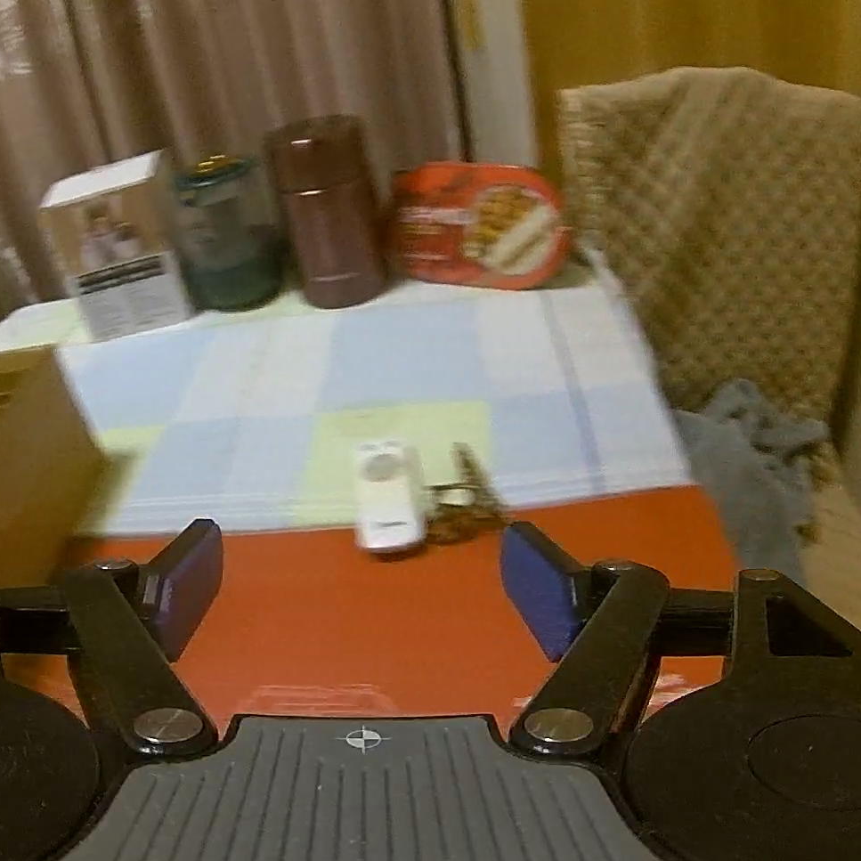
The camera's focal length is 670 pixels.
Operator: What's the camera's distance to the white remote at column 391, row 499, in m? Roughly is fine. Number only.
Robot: 0.46
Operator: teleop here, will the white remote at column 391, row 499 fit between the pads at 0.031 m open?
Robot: no
